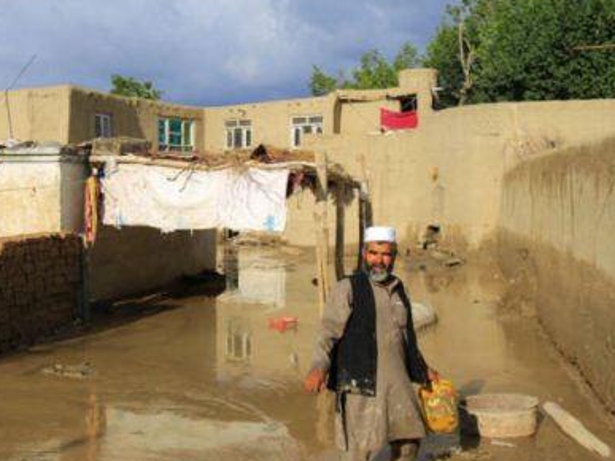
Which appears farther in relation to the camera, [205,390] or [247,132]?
[247,132]

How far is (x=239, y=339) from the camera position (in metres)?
12.1

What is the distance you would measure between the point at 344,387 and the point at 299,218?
22.7m

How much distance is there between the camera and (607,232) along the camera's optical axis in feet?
26.7

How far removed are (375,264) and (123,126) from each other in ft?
85.9

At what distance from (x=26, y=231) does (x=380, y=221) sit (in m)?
16.5

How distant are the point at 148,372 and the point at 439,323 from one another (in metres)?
5.52

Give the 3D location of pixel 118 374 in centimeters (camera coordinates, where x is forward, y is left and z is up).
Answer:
(949, 214, -163)

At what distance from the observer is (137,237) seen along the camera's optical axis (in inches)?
589

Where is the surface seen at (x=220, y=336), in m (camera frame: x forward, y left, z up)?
(12.30, 1.27, -1.54)

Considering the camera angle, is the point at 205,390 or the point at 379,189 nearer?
the point at 205,390

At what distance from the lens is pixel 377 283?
556 centimetres

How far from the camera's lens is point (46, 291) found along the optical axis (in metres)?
11.5

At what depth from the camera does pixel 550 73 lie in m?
29.4

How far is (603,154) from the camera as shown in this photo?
8845mm

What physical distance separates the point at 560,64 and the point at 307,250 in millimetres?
10574

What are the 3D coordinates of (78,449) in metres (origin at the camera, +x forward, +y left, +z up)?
(6.66, 1.82, -1.74)

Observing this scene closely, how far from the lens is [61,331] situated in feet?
39.0

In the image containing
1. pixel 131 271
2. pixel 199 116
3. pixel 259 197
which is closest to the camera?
pixel 259 197

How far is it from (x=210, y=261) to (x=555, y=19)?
55.0 ft

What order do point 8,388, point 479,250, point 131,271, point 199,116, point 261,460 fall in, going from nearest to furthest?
1. point 261,460
2. point 8,388
3. point 131,271
4. point 479,250
5. point 199,116

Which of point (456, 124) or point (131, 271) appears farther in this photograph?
point (456, 124)

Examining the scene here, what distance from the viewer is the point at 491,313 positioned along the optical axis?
48.0 feet
